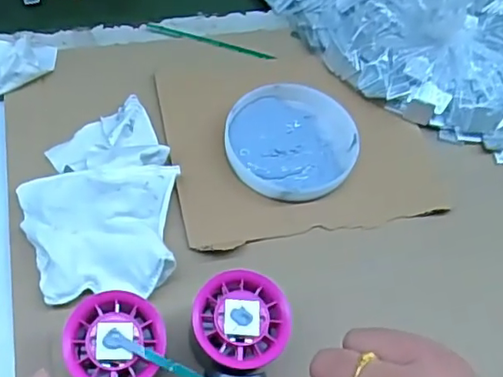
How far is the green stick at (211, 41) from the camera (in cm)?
50.4
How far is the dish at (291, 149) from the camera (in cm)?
44.3
